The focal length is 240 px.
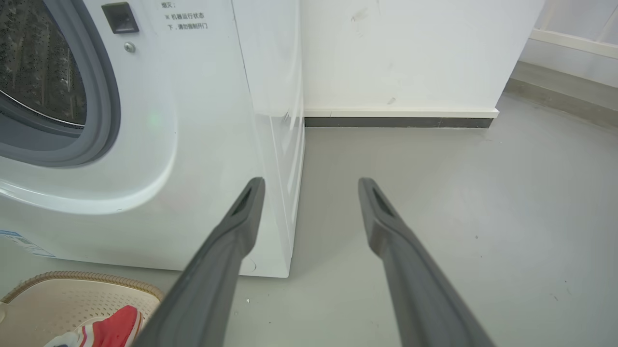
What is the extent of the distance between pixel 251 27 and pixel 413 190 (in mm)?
608

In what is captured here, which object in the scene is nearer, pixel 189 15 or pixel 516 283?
pixel 189 15

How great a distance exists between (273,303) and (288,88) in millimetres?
413

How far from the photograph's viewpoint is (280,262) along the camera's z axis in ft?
1.41

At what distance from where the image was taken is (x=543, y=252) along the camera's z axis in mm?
509

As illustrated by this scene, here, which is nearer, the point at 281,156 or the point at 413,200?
the point at 281,156

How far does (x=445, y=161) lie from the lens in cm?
74.7

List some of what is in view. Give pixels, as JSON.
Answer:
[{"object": "drum", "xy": [44, 72]}]

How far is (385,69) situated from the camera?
29.46 inches

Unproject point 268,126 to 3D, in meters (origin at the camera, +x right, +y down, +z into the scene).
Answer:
(-0.044, -0.050, 0.270)

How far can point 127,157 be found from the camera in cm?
29.4

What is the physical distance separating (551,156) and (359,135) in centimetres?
62.2

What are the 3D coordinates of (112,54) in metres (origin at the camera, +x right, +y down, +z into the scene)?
(-0.174, -0.104, 0.206)

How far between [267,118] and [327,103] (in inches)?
24.57

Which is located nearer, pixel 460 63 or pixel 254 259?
pixel 254 259

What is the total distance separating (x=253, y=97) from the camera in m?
0.21

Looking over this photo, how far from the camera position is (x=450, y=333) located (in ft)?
0.17

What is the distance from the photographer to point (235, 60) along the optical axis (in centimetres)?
18.4
